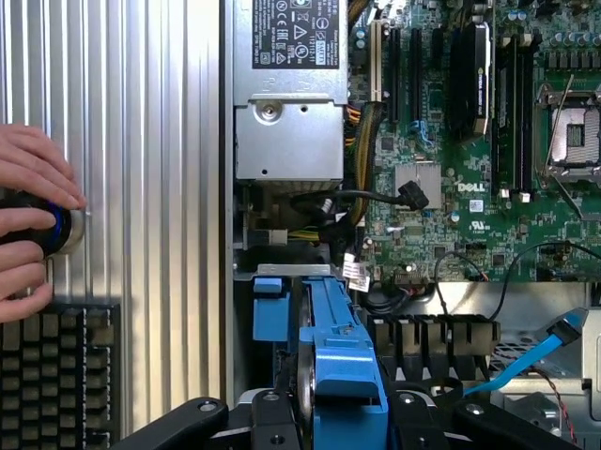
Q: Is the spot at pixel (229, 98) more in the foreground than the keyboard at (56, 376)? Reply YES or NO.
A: YES.
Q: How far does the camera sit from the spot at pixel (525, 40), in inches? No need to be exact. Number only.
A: 13
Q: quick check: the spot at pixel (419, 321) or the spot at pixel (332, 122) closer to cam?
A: spot at pixel (332, 122)
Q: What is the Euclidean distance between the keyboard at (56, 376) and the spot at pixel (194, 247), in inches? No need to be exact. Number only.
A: 7
